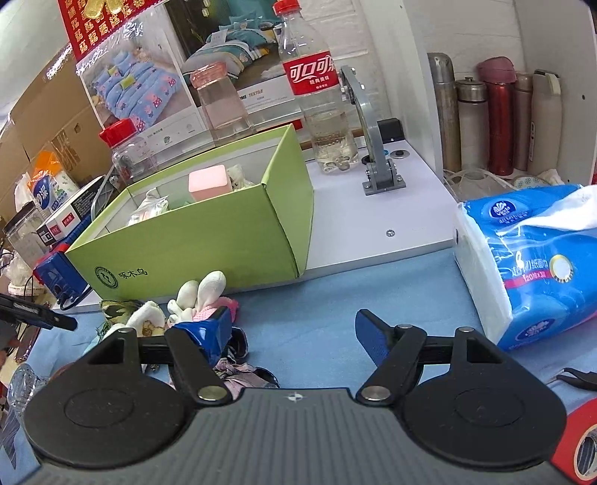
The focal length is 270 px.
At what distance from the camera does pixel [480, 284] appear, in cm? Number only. 14.8
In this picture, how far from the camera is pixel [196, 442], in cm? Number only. 4.0
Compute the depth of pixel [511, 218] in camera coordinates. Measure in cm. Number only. 14.0
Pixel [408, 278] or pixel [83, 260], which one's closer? pixel [408, 278]
